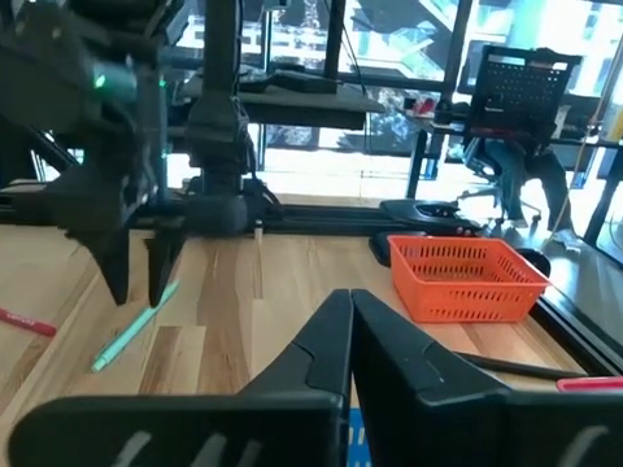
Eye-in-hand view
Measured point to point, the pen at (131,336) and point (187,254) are 16.2 cm apart.
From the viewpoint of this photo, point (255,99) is 92.4 cm away.
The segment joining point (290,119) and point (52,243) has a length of 57.9 cm.
